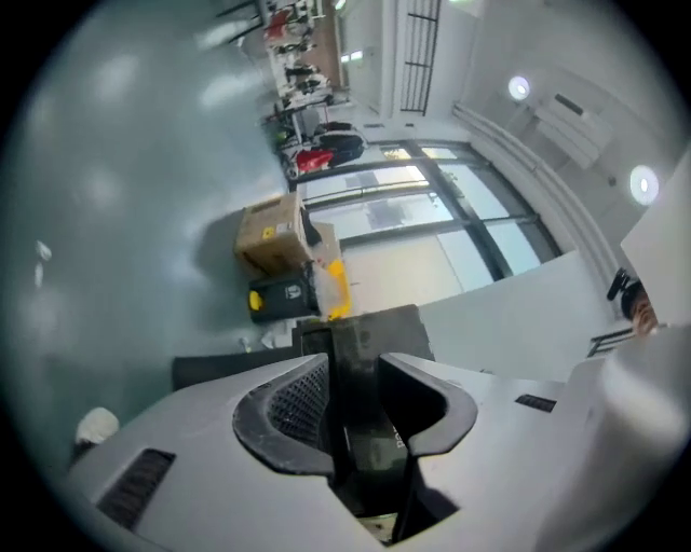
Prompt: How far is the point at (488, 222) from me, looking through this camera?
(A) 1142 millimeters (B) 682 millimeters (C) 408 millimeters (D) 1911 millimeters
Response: (D)

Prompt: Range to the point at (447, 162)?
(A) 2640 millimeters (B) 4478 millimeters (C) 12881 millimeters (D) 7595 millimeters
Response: (A)

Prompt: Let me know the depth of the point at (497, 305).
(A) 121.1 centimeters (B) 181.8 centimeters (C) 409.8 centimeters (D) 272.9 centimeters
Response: (A)

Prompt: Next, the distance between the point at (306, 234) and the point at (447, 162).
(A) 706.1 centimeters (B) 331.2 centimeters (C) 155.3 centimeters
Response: (B)

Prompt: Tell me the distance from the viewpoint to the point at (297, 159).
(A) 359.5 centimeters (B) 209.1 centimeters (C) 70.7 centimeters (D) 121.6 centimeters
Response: (B)

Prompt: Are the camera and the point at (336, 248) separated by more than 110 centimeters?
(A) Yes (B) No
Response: (A)

